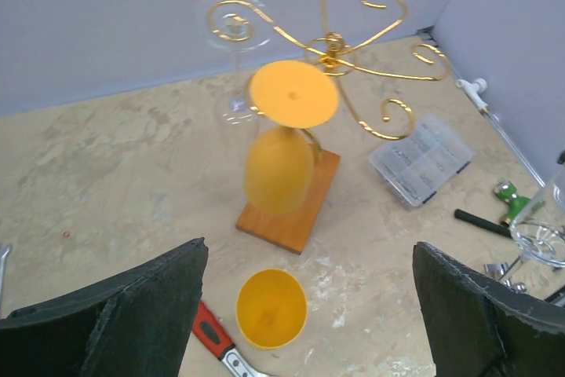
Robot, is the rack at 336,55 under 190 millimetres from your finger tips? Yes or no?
No.
